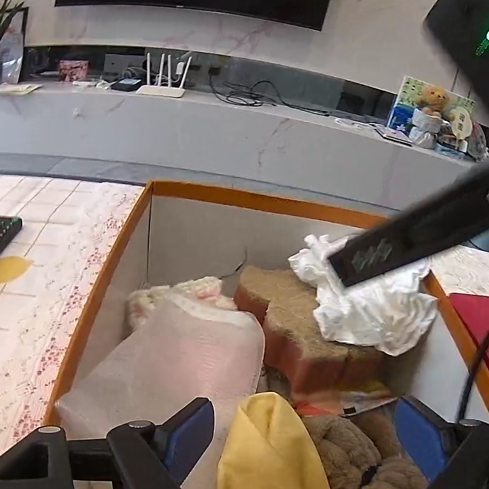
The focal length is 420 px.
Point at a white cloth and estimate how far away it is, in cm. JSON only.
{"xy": [387, 314], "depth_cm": 26.3}
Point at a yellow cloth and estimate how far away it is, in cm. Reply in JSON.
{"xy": [270, 474], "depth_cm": 18.3}
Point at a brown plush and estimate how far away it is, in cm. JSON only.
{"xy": [368, 484], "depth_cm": 20.8}
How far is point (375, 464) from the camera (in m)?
0.220
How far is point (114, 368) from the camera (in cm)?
16.9
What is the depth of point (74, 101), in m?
1.362
